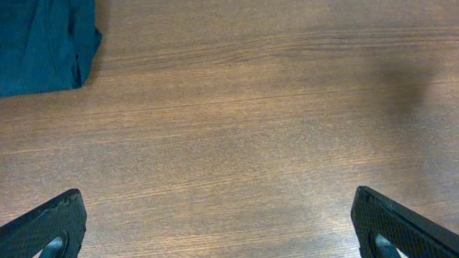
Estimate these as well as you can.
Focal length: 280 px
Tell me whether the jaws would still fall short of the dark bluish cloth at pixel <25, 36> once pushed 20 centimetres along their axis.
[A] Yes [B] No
[A] Yes

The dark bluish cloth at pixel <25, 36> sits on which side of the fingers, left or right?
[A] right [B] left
[B] left

